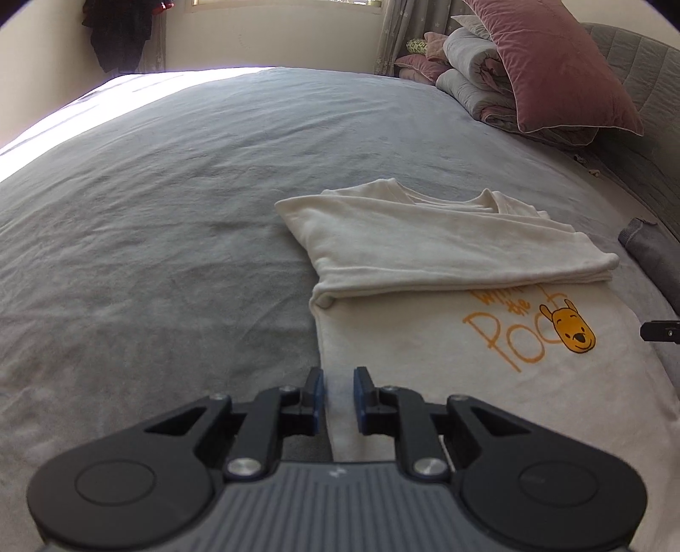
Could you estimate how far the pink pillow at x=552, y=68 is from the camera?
About 0.508 m.
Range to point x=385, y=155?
About 0.406 m.
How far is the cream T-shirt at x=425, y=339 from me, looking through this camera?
About 0.194 m.
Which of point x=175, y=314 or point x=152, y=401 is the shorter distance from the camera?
Point x=152, y=401.
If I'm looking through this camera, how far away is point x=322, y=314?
About 0.194 m.
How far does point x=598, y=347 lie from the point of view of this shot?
About 0.206 m.
